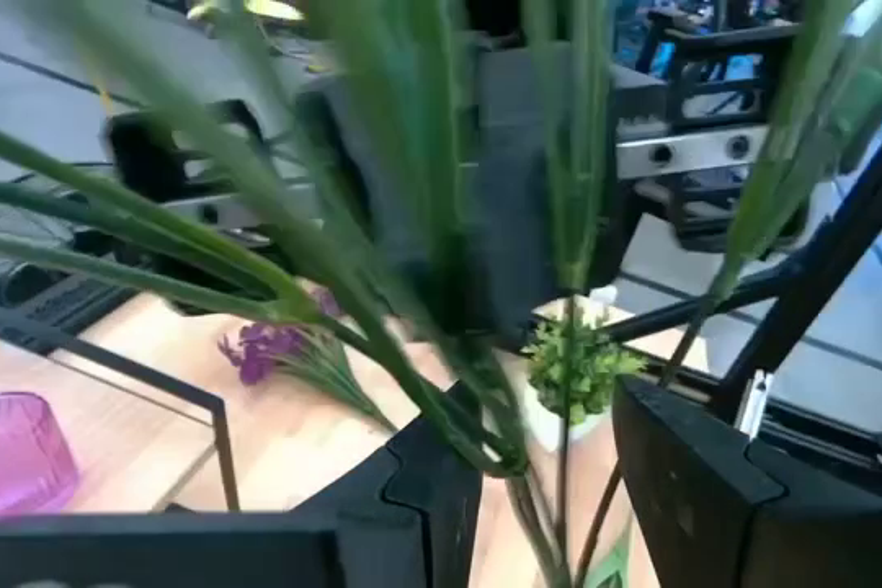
* **Tool tip up/down in camera frame to the purple vase:** down
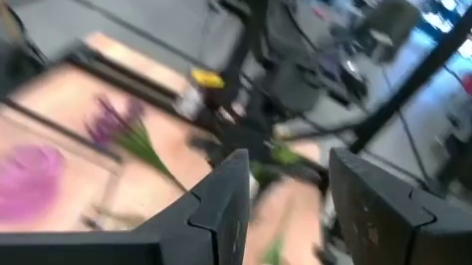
* **Tool tip up/down in camera frame to the purple vase:** down
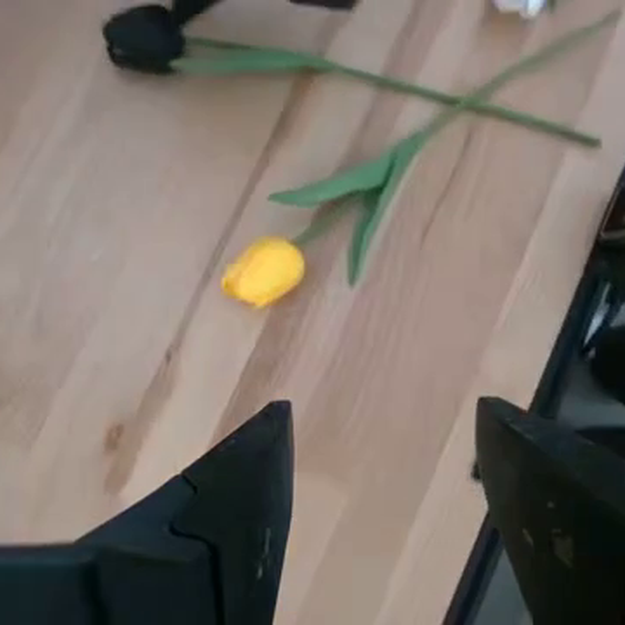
* **Tool tip up/down in camera frame to the broad green leaf at <365, 176>:** up
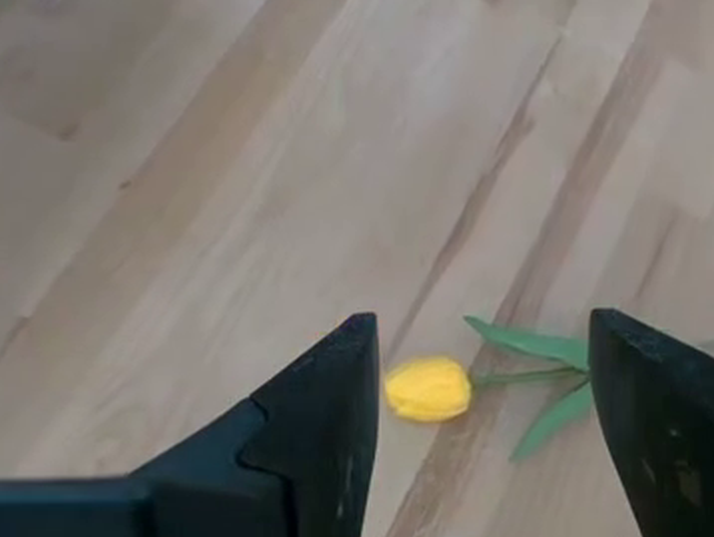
* **Tool tip up/down in camera frame to the broad green leaf at <563, 350>:** down
